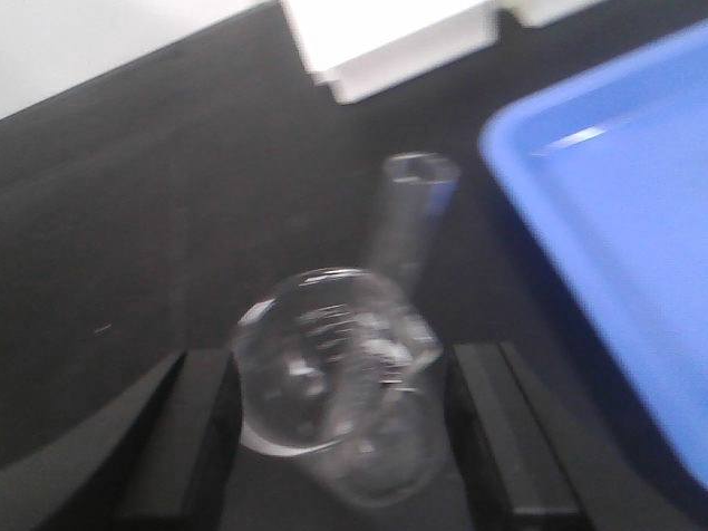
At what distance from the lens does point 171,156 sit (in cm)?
51.7

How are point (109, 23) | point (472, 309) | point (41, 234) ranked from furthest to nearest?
point (109, 23)
point (41, 234)
point (472, 309)

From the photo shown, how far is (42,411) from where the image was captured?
0.380 meters

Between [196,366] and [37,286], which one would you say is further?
[37,286]

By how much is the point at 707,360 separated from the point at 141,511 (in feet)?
0.879

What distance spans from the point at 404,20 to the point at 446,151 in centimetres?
10.3

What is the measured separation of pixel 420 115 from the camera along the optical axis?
43.2cm

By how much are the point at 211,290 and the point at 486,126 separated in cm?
23.3

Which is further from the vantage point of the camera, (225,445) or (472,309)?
(472,309)

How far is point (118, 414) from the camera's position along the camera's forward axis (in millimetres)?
86

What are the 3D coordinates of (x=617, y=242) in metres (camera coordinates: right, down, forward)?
(0.147, -0.013, 0.312)

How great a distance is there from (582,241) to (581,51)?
0.588 feet

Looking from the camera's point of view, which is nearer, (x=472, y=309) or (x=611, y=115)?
(x=472, y=309)

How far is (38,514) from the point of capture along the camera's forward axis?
0.062 metres

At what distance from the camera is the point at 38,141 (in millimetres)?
631

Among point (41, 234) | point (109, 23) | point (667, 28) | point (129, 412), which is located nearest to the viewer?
point (129, 412)

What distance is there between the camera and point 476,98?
1.383ft

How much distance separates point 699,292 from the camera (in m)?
0.279

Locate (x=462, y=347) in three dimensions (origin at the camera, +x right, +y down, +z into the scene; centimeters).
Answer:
(2.1, 1.6, 11.0)

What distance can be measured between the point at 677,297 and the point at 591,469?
24.1 cm

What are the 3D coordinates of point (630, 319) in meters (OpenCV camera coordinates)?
(0.128, 0.025, 0.261)

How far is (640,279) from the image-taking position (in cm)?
29.4

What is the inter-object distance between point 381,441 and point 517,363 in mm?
179
